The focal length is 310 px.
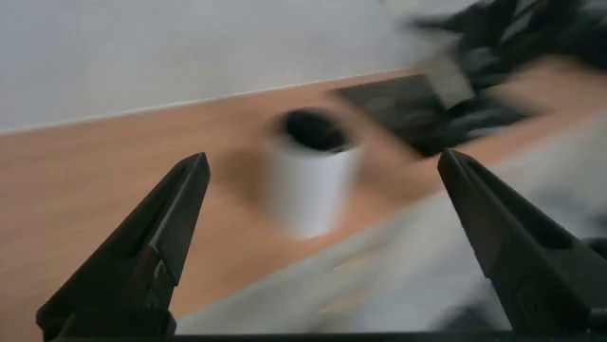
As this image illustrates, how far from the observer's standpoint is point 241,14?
58.0 centimetres

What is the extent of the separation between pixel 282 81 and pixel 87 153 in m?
0.413

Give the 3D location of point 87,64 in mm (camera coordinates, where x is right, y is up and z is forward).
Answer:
(-347, 179, 500)

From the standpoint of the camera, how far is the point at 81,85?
1.685 ft

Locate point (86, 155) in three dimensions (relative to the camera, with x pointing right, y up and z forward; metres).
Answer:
(-0.335, 0.029, 0.481)

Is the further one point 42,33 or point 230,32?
point 230,32

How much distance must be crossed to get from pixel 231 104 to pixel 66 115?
287 mm

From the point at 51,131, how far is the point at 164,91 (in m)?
0.195

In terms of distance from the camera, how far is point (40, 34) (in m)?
0.441

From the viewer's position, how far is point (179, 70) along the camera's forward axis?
23.04 inches

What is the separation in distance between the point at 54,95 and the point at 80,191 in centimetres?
19.6

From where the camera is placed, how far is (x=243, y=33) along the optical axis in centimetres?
60.7

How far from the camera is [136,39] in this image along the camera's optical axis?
516 mm

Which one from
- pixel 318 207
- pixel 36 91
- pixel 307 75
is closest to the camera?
pixel 318 207

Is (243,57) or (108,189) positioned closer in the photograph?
(108,189)

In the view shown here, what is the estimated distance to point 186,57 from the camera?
0.578m

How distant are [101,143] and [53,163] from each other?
71 mm

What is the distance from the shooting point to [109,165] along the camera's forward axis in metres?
0.471

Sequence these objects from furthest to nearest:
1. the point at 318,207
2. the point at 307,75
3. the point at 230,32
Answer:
the point at 307,75
the point at 230,32
the point at 318,207

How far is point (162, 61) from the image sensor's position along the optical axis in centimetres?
56.0

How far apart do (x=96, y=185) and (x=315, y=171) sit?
0.321 meters

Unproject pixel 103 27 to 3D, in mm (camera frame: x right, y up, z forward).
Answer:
(-308, 230, 480)
